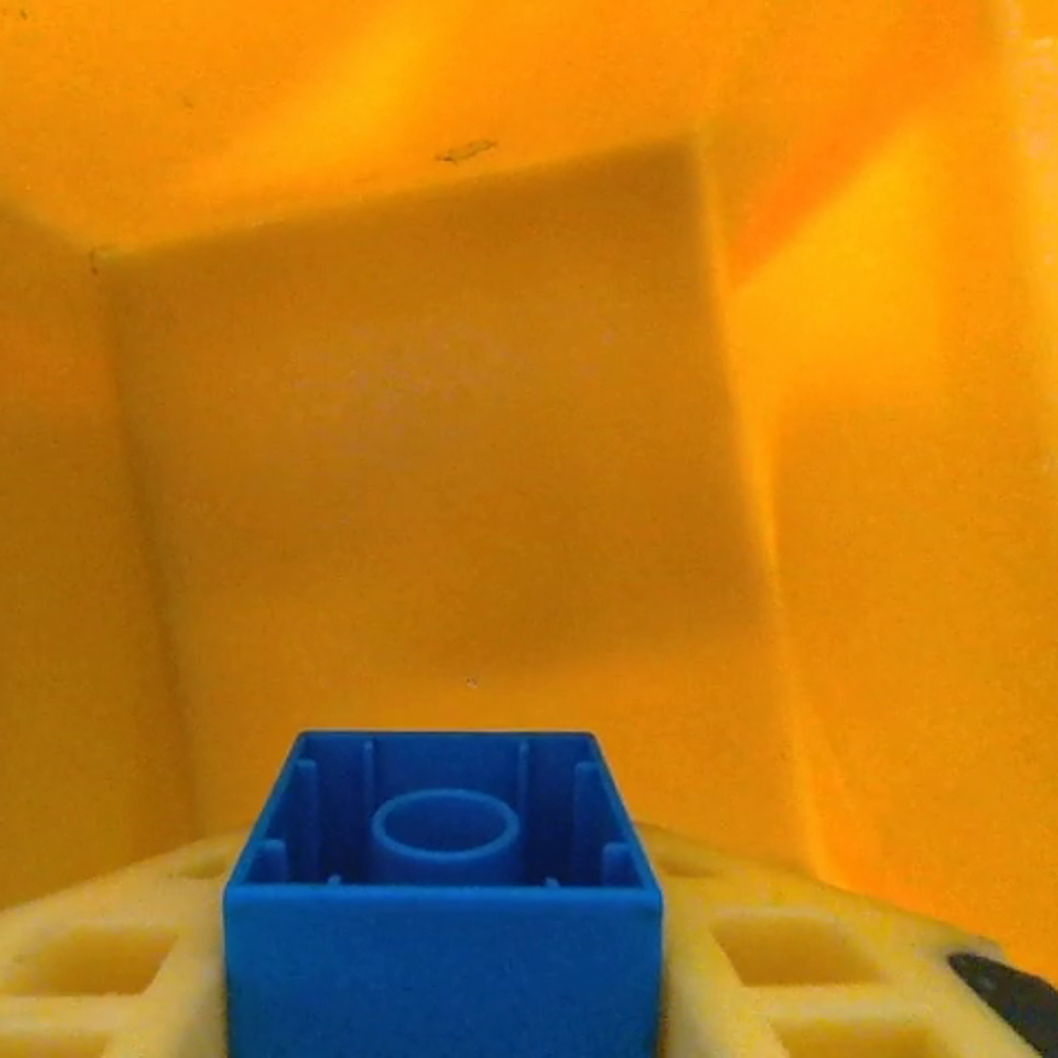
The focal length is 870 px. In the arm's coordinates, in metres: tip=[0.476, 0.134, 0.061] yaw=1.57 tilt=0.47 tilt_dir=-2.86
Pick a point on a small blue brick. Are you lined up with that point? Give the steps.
Small blue brick: at (441, 893)
Where the gripper would land: (444, 865)
Error right in the picture ~ 0.004 m
Error up in the picture ~ 0.010 m (measured parallel to the ground, though from here the point appears below the landing spot)
Picture right, in the arm's axes = (cos(yaw), sin(yaw)) = (cos(1.57), sin(1.57)) = (0.001, 1.000)
Picture up, in the arm's axes = (-sin(yaw), cos(yaw)) = (-1.000, 0.001)
Move = error right * picture right + error up * picture up = 0.004 * (0.001, 1.000) + 0.010 * (-1.000, 0.001) = (-0.010, 0.004) m
New position = tip + move = (0.476, 0.134) + (-0.010, 0.004) = (0.466, 0.138) m
Length of the move = sqrt((-0.010)**2 + 0.004**2) = 0.011 m
Lined up (within 0.02 m)? 0.011 < 0.02, so yes
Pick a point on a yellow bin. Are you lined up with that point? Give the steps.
Yellow bin: at (646, 373)
Where the gripper would land: (444, 865)
Error right in the picture ~ 0.026 m
Error up in the picture ~ 0.061 m
Picture right, in the arm's axes = (cos(yaw), sin(yaw)) = (cos(1.57), sin(1.57)) = (0.001, 1.000)
Picture up, in the arm's axes = (-sin(yaw), cos(yaw)) = (-1.000, 0.001)
Move = error right * picture right + error up * picture up = 0.026 * (0.001, 1.000) + 0.061 * (-1.000, 0.001) = (-0.061, 0.026) m
New position = tip + move = (0.476, 0.134) + (-0.061, 0.026) = (0.415, 0.160) m
Length of the move = sqrt((-0.061)**2 + 0.026**2) = 0.066 m
Lined up (within 0.02 m)? 0.066 >= 0.02, so no
